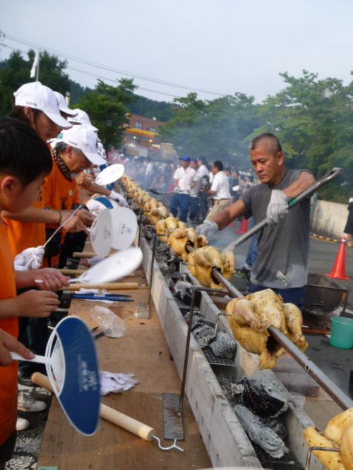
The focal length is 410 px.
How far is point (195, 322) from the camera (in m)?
3.842
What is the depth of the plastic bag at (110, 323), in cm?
364.8
